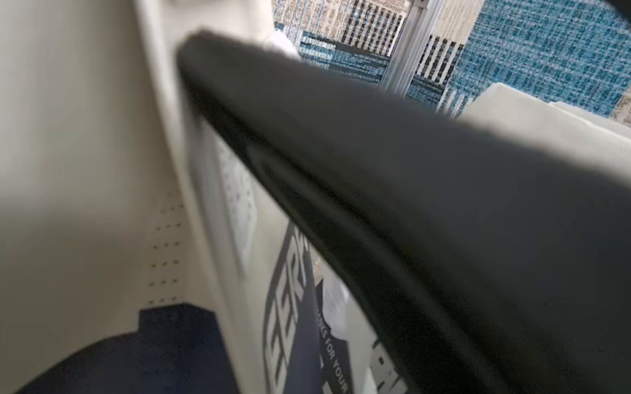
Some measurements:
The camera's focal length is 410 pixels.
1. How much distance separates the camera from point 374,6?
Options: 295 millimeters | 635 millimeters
635 millimeters
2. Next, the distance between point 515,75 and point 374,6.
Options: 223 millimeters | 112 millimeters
223 millimeters
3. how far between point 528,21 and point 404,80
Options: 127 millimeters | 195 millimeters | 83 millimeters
195 millimeters
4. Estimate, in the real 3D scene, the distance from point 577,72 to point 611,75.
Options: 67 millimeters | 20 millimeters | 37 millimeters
37 millimeters
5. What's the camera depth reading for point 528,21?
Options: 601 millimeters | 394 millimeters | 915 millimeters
601 millimeters
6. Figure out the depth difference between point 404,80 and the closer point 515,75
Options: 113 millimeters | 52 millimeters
113 millimeters
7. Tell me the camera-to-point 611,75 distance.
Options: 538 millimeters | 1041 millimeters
538 millimeters
